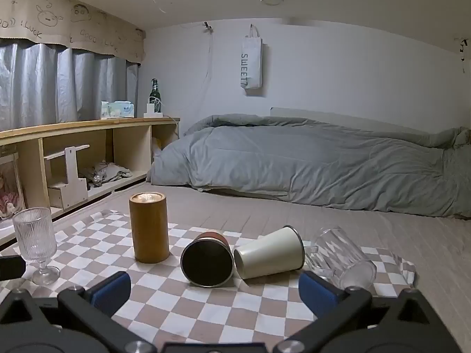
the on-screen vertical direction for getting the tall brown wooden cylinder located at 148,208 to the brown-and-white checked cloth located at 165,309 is down
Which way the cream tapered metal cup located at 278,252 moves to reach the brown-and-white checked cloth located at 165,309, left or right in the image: left.
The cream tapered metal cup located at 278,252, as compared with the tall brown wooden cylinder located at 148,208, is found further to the right in the image.
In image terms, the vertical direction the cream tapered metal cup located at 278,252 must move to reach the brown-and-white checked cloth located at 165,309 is down.
